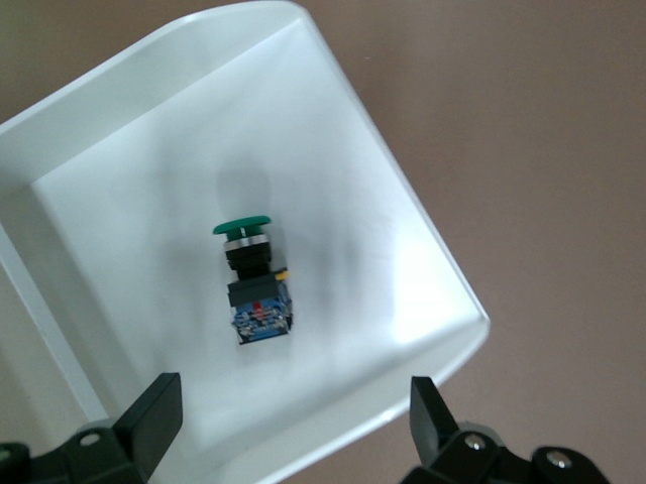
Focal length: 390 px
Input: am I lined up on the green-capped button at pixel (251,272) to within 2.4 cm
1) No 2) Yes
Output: 1)
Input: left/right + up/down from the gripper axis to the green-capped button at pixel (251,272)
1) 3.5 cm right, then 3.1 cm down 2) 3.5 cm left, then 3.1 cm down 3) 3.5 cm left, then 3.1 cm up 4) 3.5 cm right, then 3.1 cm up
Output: 3)
